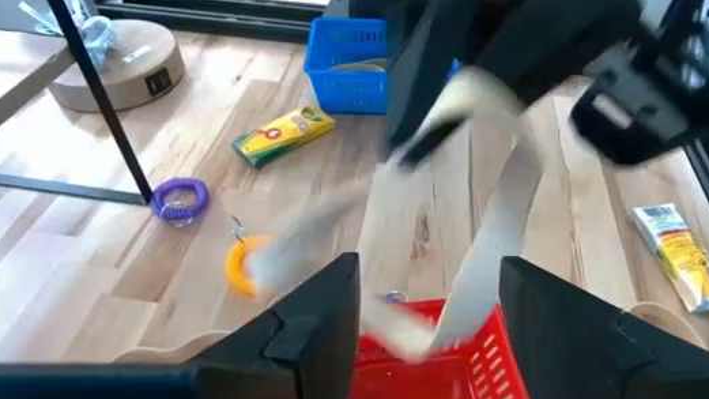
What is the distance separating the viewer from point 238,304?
0.326 metres

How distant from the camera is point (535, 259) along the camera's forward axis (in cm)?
34.6

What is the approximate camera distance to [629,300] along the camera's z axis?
319mm

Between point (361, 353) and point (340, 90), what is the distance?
0.267 m

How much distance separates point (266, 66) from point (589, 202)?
1.292ft

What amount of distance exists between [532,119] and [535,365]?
0.434m

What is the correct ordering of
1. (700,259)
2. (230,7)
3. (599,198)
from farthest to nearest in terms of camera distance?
(230,7), (599,198), (700,259)

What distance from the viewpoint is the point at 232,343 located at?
0.066 m

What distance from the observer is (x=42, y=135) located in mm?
456

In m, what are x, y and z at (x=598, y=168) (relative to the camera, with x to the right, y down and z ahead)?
(0.241, -0.031, 0.417)

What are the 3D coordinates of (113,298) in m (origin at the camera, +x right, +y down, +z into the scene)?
(-0.174, 0.072, 0.331)

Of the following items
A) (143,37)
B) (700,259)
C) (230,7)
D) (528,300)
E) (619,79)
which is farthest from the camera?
(230,7)

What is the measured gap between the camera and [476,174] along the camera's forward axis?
0.414 metres

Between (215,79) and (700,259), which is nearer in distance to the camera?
(700,259)

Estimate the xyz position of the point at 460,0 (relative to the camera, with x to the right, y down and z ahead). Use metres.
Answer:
(0.029, -0.055, 0.119)

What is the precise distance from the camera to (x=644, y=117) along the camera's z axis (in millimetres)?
155

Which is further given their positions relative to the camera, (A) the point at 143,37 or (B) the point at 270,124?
(A) the point at 143,37

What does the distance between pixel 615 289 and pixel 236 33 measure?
0.527m

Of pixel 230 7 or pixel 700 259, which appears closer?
pixel 700 259

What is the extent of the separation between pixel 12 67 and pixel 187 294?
0.581 feet

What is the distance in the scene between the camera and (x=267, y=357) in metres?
0.062

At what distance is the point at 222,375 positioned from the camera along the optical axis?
0.133 feet

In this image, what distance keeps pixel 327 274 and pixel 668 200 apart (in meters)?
0.418
